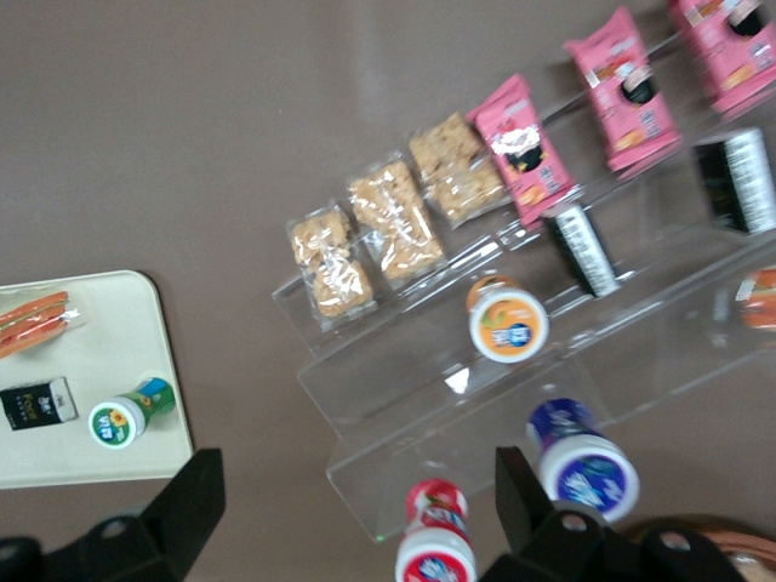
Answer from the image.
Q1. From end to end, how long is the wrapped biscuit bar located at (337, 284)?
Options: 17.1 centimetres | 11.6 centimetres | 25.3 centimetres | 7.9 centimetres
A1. 11.6 centimetres

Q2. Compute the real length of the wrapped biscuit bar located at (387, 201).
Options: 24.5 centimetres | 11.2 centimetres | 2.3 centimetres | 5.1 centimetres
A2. 11.2 centimetres

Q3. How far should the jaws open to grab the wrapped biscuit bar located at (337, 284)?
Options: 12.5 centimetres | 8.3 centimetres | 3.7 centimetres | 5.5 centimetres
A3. 5.5 centimetres

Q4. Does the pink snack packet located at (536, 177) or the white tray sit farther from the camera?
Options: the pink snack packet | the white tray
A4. the white tray

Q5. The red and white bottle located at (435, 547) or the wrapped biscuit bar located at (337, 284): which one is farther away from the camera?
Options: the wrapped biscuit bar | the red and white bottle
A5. the wrapped biscuit bar

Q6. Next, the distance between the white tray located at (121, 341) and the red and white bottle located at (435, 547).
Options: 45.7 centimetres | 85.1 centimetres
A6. 45.7 centimetres

